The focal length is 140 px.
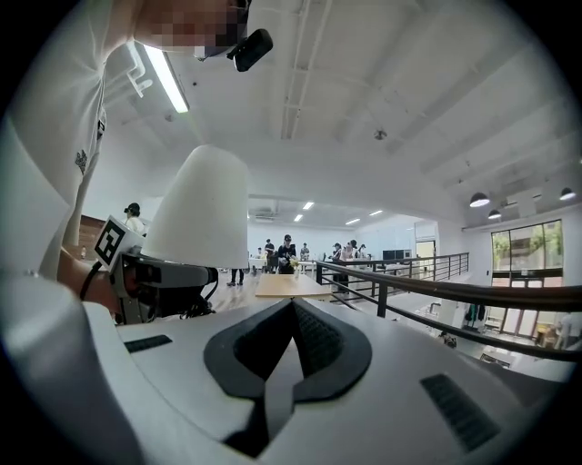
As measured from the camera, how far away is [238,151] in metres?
2.407

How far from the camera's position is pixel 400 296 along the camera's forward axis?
2.688m

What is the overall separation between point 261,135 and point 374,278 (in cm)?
307.3

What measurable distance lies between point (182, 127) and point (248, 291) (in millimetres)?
4309

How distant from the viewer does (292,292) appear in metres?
1.377

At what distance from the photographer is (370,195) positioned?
9.231ft

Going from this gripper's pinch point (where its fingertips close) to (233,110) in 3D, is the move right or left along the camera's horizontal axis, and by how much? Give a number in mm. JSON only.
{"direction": "left", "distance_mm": 1039}

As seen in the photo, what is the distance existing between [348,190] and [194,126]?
330.9 cm

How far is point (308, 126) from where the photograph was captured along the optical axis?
2.348 meters

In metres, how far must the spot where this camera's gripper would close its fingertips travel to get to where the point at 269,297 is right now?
1.321

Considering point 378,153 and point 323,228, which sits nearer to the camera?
point 378,153

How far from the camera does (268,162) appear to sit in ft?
8.134

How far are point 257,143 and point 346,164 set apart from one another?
1949mm

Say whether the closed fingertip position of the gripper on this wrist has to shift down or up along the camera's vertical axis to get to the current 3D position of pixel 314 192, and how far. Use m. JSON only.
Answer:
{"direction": "up", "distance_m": 0.793}

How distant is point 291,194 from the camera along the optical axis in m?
2.517

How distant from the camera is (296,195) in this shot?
253.3 cm

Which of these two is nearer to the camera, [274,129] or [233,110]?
[233,110]

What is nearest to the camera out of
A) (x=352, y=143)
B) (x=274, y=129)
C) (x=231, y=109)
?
(x=231, y=109)

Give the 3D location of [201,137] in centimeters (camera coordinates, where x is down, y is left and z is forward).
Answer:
(-185.7, 181.2, 211.0)

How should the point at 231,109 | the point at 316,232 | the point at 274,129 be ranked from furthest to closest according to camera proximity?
1. the point at 316,232
2. the point at 274,129
3. the point at 231,109

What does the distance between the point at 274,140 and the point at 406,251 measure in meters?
4.869

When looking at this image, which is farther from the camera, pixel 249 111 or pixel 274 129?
pixel 274 129

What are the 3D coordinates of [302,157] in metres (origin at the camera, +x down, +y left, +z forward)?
(-1.492, -0.194, 2.584)

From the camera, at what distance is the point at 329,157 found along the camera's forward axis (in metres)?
2.677

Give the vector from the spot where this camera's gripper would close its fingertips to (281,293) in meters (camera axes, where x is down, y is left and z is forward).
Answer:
(0.593, 0.110, 1.224)

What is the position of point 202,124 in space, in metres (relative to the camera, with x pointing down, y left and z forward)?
(-2.065, 1.756, 1.975)

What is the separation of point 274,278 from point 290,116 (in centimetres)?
281.8
